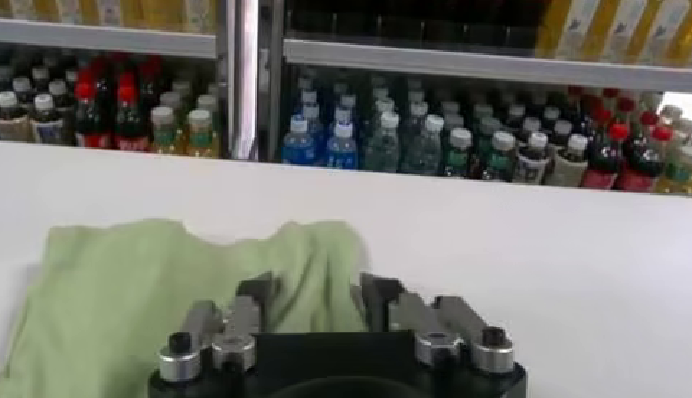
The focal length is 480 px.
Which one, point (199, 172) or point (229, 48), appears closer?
point (199, 172)

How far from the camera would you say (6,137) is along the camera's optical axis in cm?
85.0

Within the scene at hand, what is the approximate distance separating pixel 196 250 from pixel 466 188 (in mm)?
179

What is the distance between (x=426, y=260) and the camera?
25.9cm

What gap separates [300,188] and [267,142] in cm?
58.6

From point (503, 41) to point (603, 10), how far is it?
156mm

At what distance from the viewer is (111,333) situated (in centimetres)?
19.2

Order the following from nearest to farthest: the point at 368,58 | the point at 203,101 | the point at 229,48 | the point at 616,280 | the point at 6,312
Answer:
1. the point at 6,312
2. the point at 616,280
3. the point at 229,48
4. the point at 368,58
5. the point at 203,101

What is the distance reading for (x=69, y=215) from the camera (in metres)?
0.250

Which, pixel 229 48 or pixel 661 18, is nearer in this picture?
pixel 229 48

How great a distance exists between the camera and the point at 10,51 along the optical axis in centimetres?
99.1

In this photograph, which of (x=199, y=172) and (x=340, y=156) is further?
(x=340, y=156)

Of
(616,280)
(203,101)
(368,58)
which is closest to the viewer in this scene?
(616,280)

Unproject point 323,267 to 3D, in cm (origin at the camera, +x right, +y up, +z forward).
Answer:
(-1.2, -3.4, 24.1)

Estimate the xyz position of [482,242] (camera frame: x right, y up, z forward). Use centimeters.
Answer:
(7.6, -2.5, 27.7)

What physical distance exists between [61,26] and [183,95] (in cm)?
24.7

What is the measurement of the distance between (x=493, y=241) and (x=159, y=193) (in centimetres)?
19.6

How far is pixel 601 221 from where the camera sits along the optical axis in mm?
310

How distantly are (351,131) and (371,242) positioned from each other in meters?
0.628

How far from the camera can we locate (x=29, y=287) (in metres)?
0.207

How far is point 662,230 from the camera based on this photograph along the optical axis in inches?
12.25

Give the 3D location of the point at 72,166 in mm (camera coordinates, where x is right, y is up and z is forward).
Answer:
(-171, 20, 284)

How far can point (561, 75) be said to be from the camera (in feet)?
2.674
